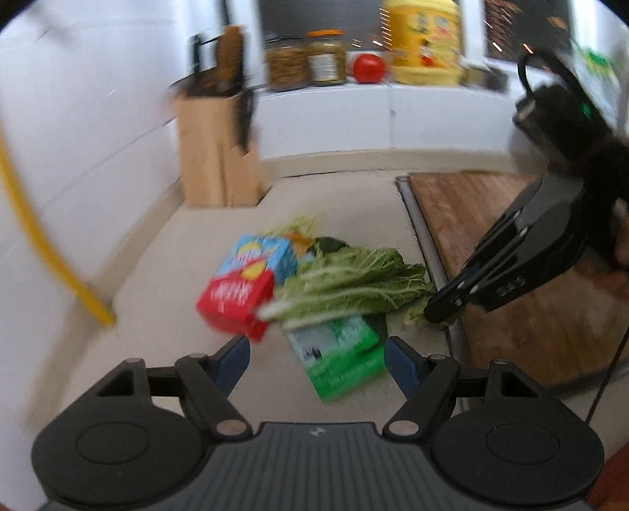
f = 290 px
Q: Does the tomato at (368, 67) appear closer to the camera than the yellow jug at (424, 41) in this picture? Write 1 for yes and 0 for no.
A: 0
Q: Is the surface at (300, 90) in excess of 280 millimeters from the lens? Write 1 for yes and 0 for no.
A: 1
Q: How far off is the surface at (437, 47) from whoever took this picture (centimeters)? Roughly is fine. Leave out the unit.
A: 38
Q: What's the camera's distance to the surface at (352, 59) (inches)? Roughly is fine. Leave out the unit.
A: 18
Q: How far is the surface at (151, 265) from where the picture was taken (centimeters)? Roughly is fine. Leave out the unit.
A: 41
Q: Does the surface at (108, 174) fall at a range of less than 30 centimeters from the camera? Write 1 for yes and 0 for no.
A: 0
